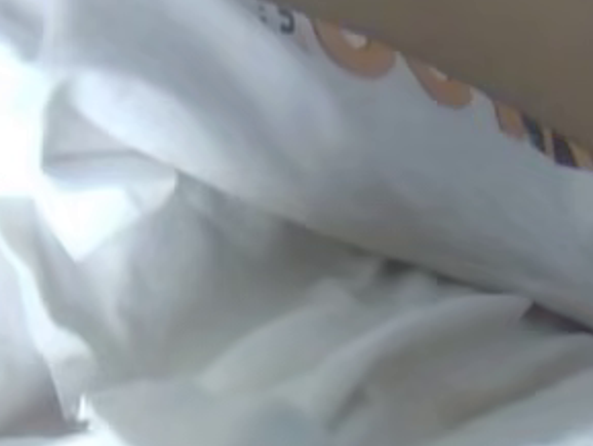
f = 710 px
The z-distance from the camera to the spot at pixel (317, 126) is 0.28 metres.
The distance from the camera to the spot at pixel (46, 399) is 0.21 metres.
Along the camera's viewing axis, the spot at pixel (58, 5) is 0.21 metres out.
The straight-line distance between the spot at pixel (58, 5) and the spot at pixel (312, 103) is 0.11 metres.
Taking depth into account, the spot at pixel (317, 126) and the spot at pixel (46, 399) are 0.15 metres apart.
